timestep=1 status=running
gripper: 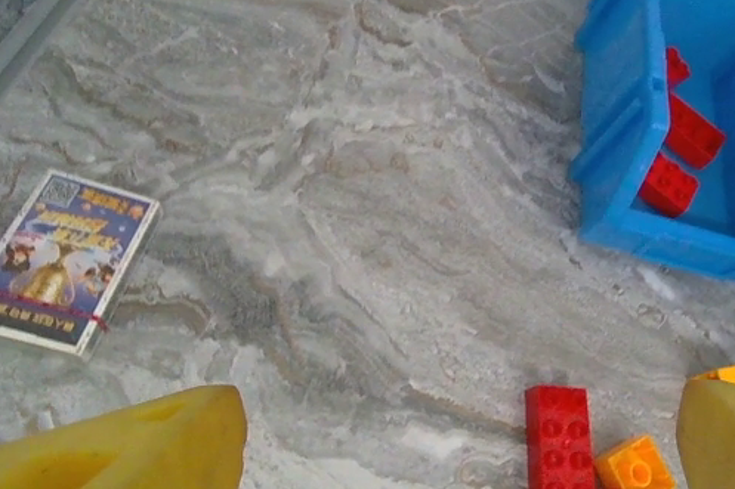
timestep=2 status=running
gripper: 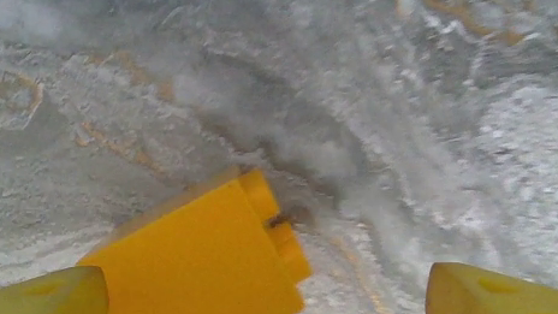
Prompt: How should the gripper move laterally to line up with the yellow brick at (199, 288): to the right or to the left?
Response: Left

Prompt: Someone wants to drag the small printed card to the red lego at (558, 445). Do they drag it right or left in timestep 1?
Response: Right

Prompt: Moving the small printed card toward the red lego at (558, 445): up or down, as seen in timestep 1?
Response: Down

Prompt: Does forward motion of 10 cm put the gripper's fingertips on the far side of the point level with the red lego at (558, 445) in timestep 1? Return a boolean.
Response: False

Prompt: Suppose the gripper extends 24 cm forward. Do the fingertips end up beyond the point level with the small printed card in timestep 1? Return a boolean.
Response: True

